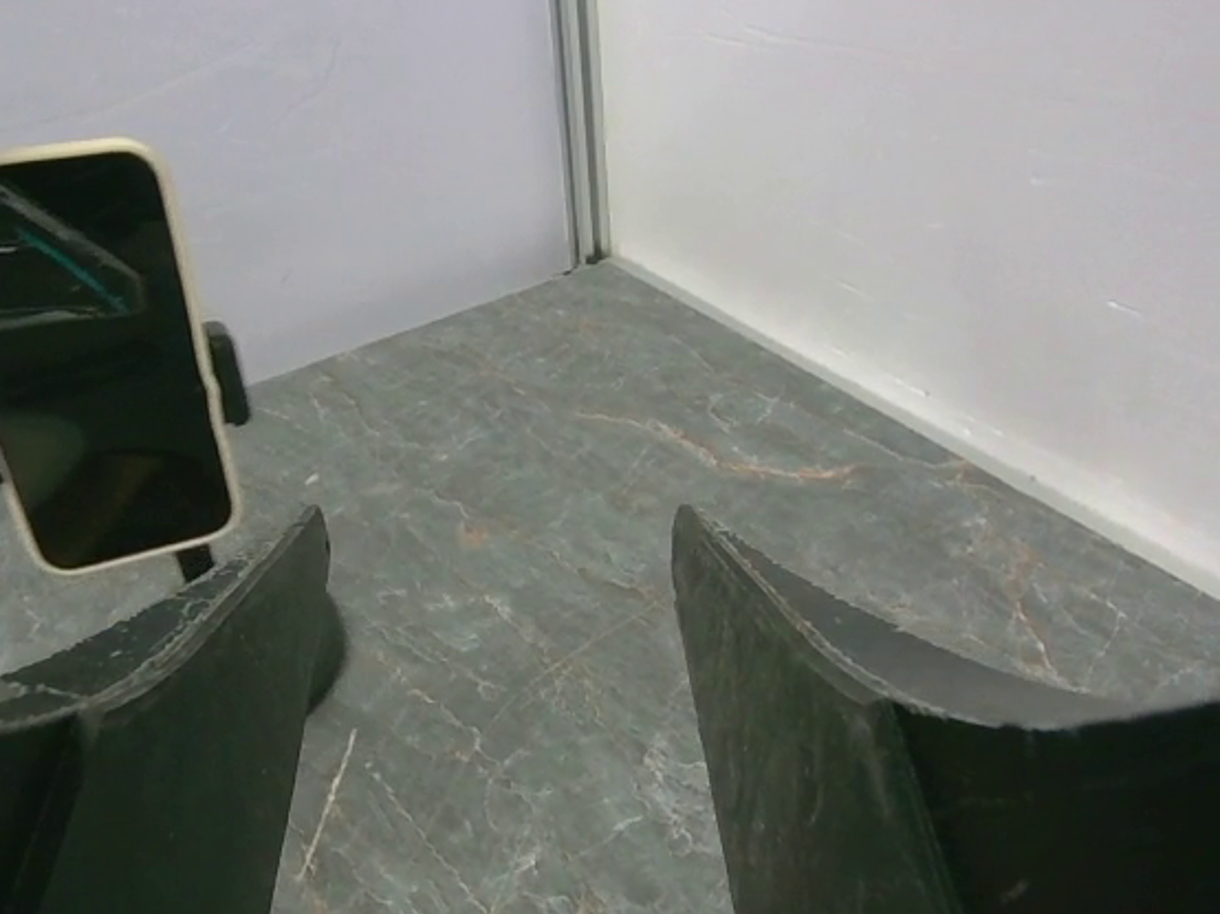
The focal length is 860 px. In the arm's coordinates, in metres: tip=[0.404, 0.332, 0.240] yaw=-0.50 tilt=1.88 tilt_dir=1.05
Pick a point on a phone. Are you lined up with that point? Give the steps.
Phone: at (100, 408)
Going straight down, the gripper lands: below the picture
Gap right in the picture ≈ -0.144 m
Gap up in the picture ≈ 0.134 m
Picture right, in the arm's axes = (cos(yaw), sin(yaw)) = (cos(-0.50), sin(-0.50)) = (0.878, -0.479)
Picture up, in the arm's axes = (-sin(yaw), cos(yaw)) = (0.479, 0.878)
Move = gap right × picture right + gap up × picture up = -0.144 × (0.878, -0.479) + 0.134 × (0.479, 0.878) = (-0.062, 0.187) m
Goal = tip + move = (0.404, 0.332) + (-0.062, 0.187) = (0.342, 0.519) m
Distance to move = √((-0.062)² + 0.187²) = 0.197 m
Lined up (within 0.02 m)? 0.197 ≥ 0.02, so no
